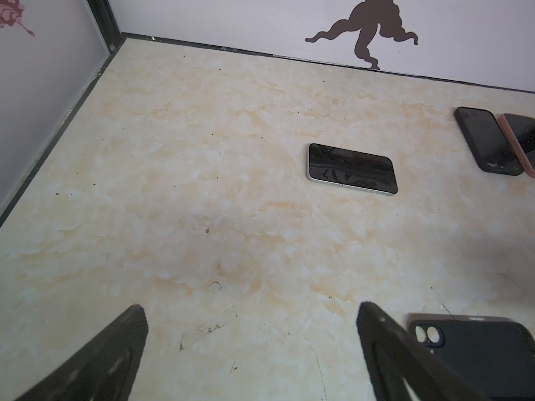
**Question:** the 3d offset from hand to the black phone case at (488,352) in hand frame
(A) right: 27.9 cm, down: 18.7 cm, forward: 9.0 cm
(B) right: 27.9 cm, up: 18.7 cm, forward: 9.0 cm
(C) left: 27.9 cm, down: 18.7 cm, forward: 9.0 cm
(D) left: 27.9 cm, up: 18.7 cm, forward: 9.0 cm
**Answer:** (A) right: 27.9 cm, down: 18.7 cm, forward: 9.0 cm

